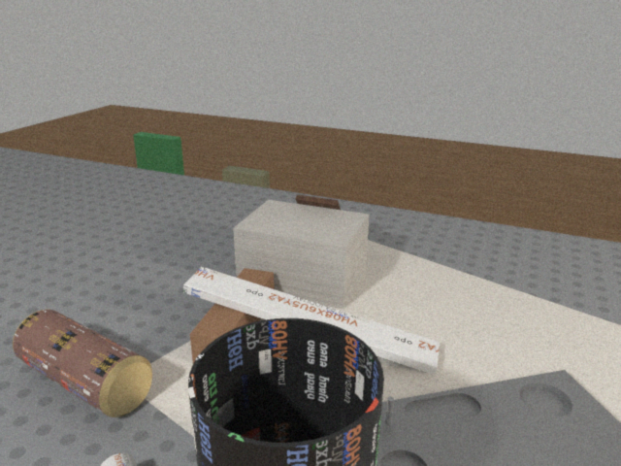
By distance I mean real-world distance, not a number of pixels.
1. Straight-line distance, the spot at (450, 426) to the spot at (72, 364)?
approximately 0.314 metres
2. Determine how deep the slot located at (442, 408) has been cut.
approximately 0.003 metres
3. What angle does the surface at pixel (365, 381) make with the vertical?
approximately 0°
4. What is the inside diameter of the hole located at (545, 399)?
approximately 0.042 metres
